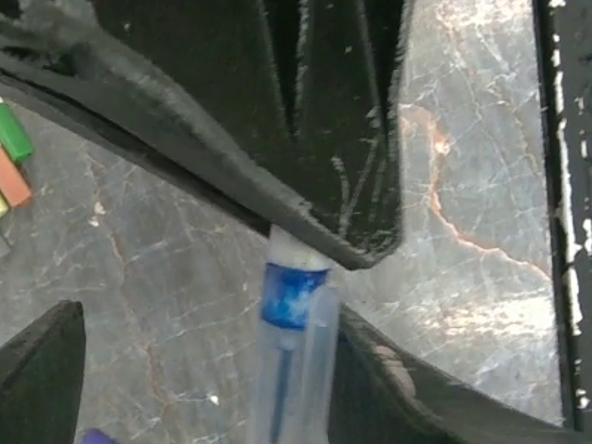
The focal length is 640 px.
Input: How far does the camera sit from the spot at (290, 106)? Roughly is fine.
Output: 4 inches
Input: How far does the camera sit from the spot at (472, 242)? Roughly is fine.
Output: 12 inches
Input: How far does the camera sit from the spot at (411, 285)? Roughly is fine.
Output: 12 inches
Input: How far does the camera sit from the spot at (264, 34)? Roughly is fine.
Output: 3 inches
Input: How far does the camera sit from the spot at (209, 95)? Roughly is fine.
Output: 3 inches
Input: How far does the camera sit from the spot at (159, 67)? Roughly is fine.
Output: 3 inches
